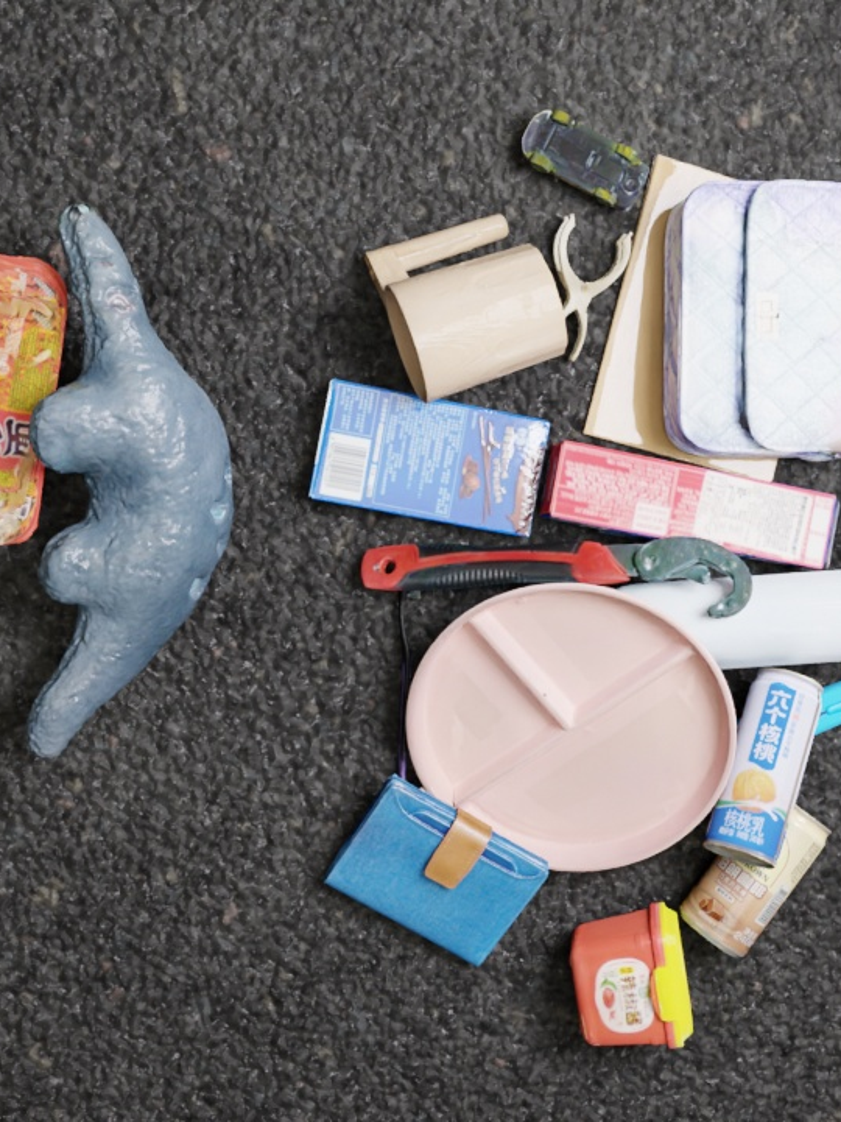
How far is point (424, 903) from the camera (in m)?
0.993
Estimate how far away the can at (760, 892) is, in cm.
105.0
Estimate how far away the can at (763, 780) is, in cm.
101.7
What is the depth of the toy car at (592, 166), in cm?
100.7
